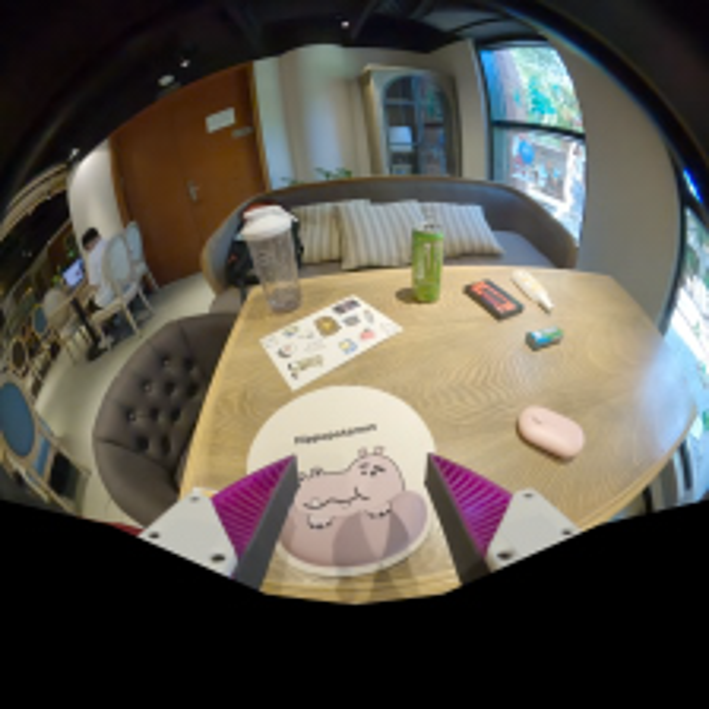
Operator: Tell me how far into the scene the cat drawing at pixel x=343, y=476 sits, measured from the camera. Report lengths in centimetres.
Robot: Roughly 29.3 cm.
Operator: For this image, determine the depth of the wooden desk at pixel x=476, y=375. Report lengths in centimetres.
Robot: Roughly 38.4 cm.
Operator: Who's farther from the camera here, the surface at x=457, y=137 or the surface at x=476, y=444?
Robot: The surface at x=457, y=137.
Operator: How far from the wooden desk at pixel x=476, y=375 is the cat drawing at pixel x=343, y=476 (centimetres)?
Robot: Roughly 23.9 cm.
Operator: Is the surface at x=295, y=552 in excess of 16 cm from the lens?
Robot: Yep.
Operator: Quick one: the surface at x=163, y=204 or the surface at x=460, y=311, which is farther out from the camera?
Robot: The surface at x=163, y=204.
